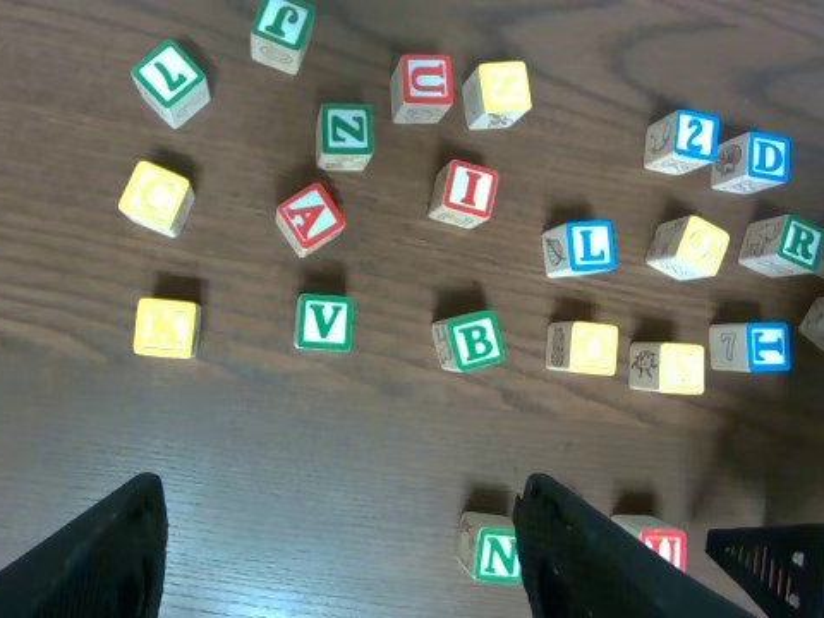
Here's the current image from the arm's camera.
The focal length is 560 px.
Input: If the green-faced cube seen at column 323, row 315 tows the wooden block seen at column 751, row 170 behind it, which way is the pair heading in the image, right or left?
Output: left
Input: With x increasing rightward, is the step dx from the image centre to the wooden block seen at column 751, row 170 positive?
Output: yes
Input: Compared with the wooden block seen at column 751, row 170, does the green-faced cube seen at column 323, row 315 have more room between it and the photo's bottom edge?
Output: no
